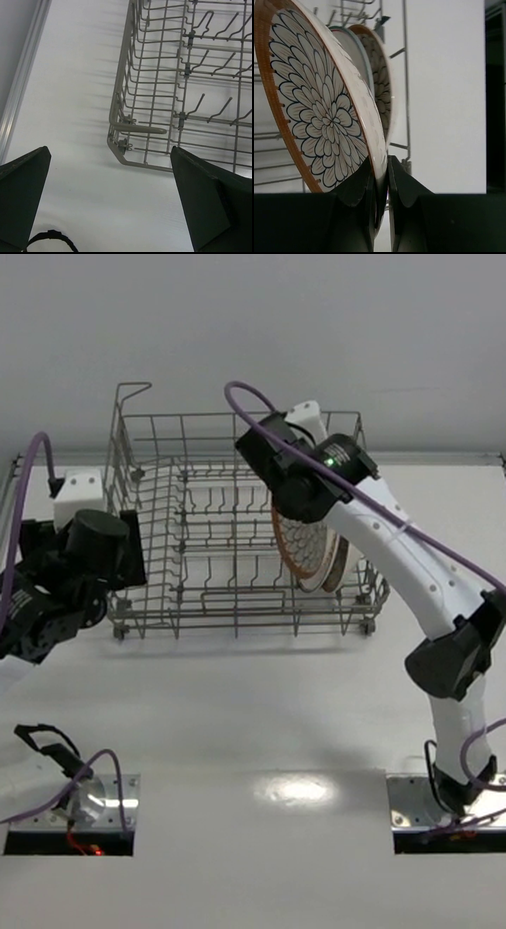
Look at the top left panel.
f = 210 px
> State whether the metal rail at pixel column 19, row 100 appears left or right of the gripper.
Confirmed: left.
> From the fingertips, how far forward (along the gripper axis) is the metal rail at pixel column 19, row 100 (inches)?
The metal rail at pixel column 19, row 100: 11.9 in.
